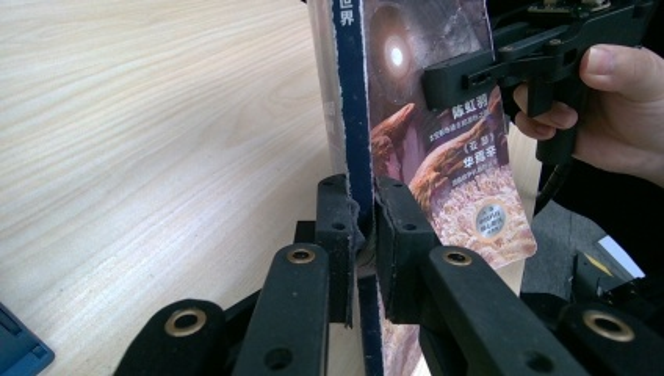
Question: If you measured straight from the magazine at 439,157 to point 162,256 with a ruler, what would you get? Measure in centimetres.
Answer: 17.4

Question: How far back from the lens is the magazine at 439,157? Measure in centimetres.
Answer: 21.1

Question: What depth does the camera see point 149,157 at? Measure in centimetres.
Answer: 23.4

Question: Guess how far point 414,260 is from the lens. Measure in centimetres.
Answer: 8.0

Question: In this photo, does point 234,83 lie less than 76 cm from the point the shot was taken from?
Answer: yes

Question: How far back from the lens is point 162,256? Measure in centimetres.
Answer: 19.2

